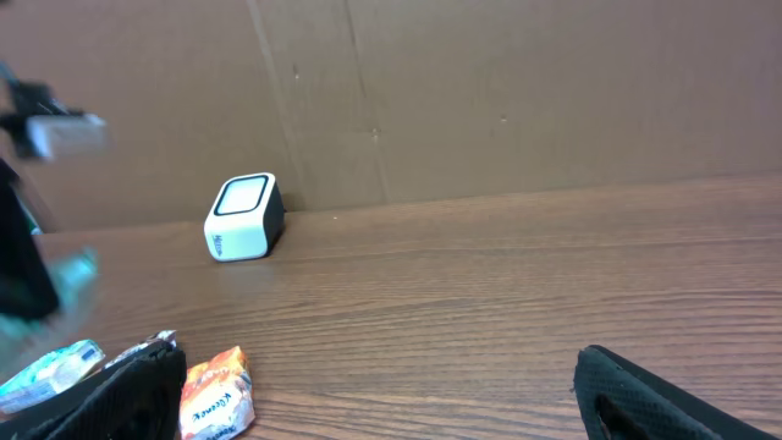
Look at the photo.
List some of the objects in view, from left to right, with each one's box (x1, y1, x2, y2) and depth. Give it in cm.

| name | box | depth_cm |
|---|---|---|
| blue and white packet | [0, 340, 105, 413] | 36.7 |
| orange snack packet | [180, 346, 255, 440] | 29.6 |

